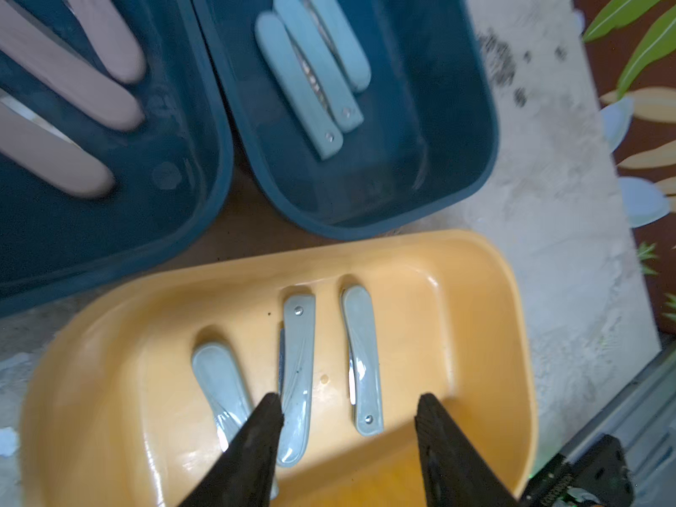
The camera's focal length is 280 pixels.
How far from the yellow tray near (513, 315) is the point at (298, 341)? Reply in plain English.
My estimate is 14.2 cm.
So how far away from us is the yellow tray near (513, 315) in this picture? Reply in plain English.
18.2 cm or so.
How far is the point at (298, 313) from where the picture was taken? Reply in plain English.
Maybe 19.0 cm.
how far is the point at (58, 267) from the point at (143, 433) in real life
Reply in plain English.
Around 9.5 cm, point to point.
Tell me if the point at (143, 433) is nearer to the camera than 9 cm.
nope
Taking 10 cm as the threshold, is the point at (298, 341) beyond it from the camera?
yep
